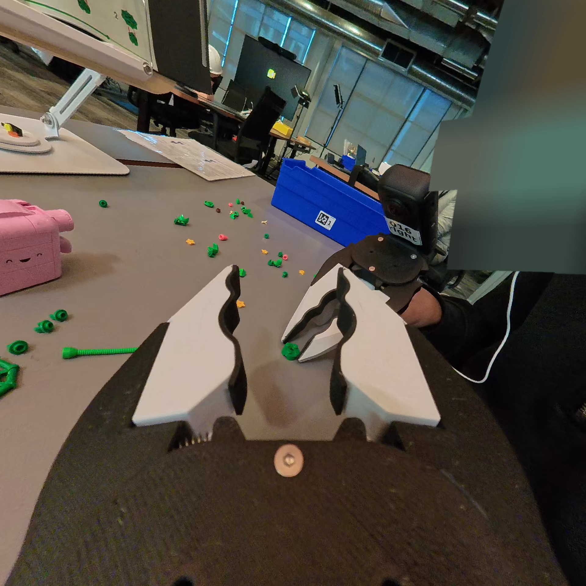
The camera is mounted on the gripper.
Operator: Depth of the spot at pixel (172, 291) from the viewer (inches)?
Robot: It's about 9.1in away.
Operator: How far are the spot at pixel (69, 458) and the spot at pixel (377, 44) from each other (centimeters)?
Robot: ~687.2cm
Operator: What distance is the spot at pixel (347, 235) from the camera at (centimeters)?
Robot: That's 56.9cm.
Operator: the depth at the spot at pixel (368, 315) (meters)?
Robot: Depth: 0.096m.
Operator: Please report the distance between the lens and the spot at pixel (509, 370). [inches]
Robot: Its depth is about 9.5in.
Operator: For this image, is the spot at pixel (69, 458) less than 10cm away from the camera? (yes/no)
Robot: Yes
